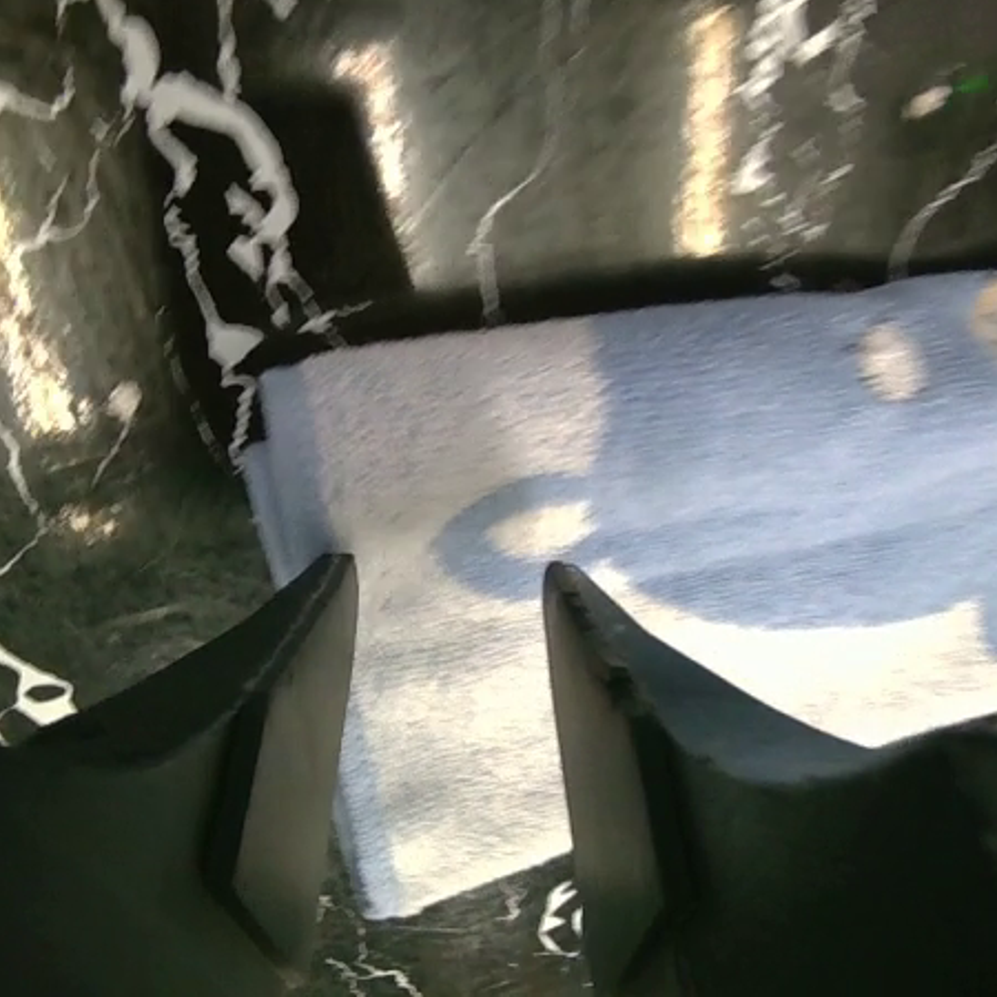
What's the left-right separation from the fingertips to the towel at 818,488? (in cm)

7.2 right

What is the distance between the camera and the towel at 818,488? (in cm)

16.9

